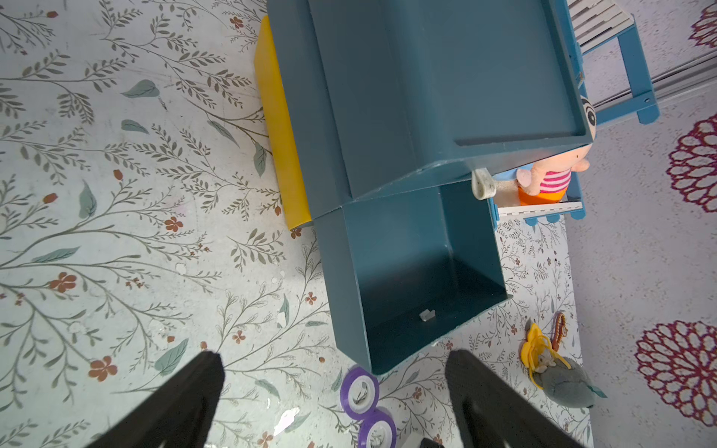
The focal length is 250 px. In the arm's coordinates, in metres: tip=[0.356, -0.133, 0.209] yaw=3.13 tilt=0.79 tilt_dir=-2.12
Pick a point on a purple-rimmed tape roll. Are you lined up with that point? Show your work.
Purple-rimmed tape roll: at (359, 385)
Going straight down, the gripper lands at: (254, 305)
Error right in the picture ≈ 0.132 m
Error up in the picture ≈ -0.096 m
Picture right, in the arm's axes = (cos(yaw), sin(yaw)) = (cos(3.13), sin(3.13)) = (-1.000, 0.012)
Picture up, in the arm's axes = (-sin(yaw), cos(yaw)) = (-0.012, -1.000)
Move = error right × picture right + error up × picture up = 0.132 × (-1.000, 0.012) + (-0.096) × (-0.012, -1.000) = (-0.131, 0.098) m
Goal = tip + move = (0.356, -0.133) + (-0.131, 0.098) = (0.225, -0.035) m
Distance to move = √((-0.131)² + 0.098²) = 0.164 m
Lined up (within 0.02 m)? 0.164 ≥ 0.02, so no
